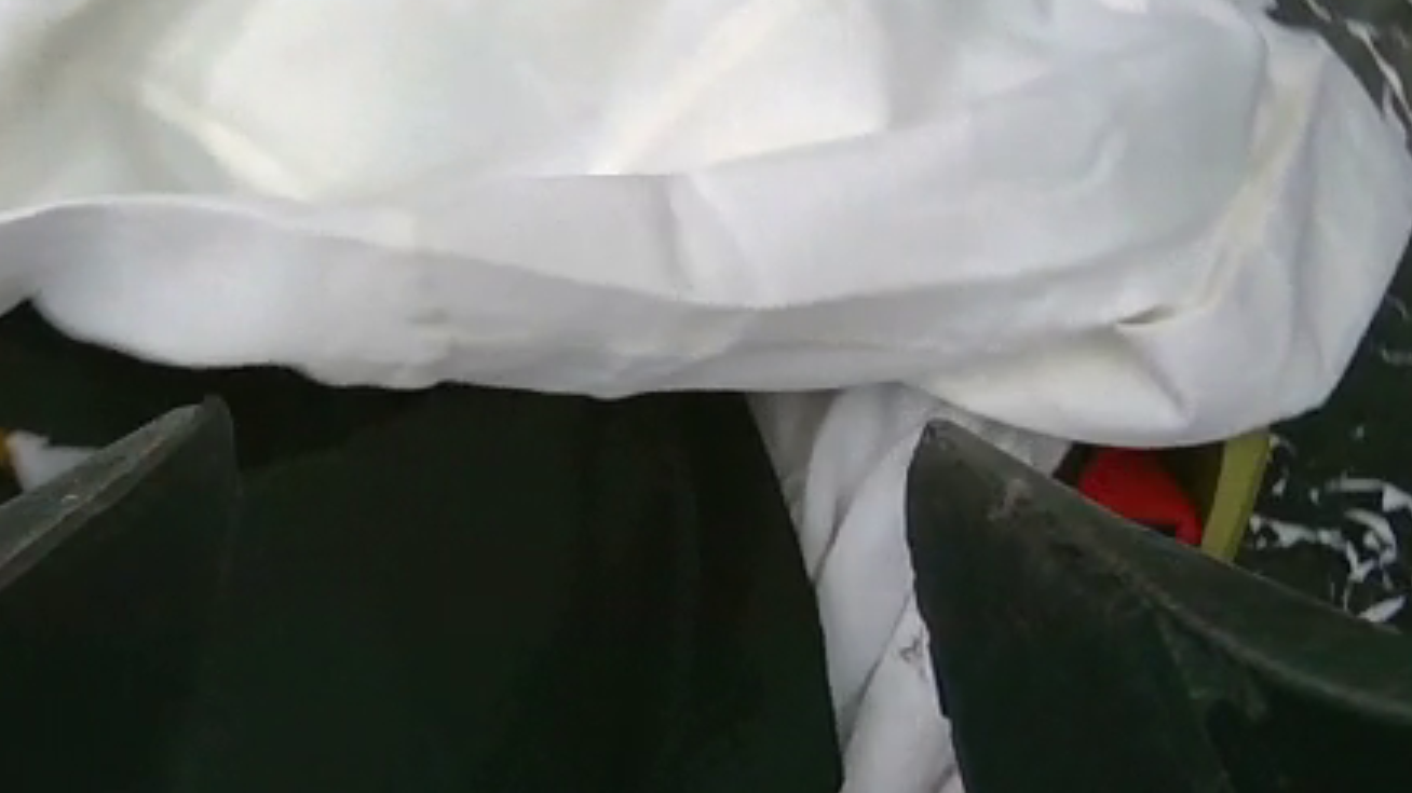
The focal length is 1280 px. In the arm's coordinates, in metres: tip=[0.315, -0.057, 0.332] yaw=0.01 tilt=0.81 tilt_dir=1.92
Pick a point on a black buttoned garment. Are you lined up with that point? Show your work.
Black buttoned garment: pixel (506, 736)
Going straight down, the gripper lands at: (736, 342)
Gap right in the image: about -0.043 m
Gap up in the image: about -0.081 m
Image right, in the arm's axes = (cos(yaw), sin(yaw)) = (cos(0.01), sin(0.01)) = (1.000, 0.010)
Image up, in the arm's axes = (-sin(yaw), cos(yaw)) = (-0.010, 1.000)
Move = gap right * image right + gap up * image up = -0.043 * (1.000, 0.010) + (-0.081) * (-0.010, 1.000) = (-0.042, -0.081) m
New position = tip + move = (0.315, -0.057) + (-0.042, -0.081) = (0.273, -0.138) m
Distance to move = sqrt((-0.042)^2 + (-0.081)^2) = 0.091 m
Lined up (within 0.02 m)? 0.091 >= 0.02, so no
